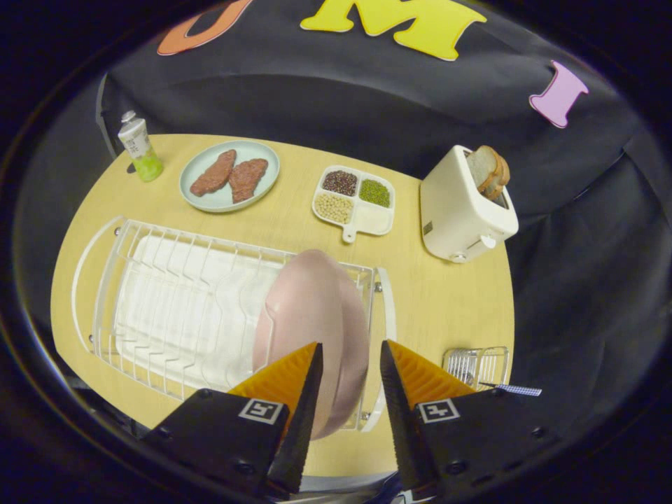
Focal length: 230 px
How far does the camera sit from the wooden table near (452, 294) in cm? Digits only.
41.7

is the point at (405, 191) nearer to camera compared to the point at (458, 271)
No.

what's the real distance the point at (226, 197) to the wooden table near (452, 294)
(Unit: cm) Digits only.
51.3

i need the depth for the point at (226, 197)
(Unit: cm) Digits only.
40.0

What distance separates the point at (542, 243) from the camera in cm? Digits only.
64.3

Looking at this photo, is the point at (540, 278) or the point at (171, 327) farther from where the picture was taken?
point at (540, 278)

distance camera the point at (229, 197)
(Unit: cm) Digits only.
40.0

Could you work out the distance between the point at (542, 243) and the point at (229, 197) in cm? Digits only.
109.8

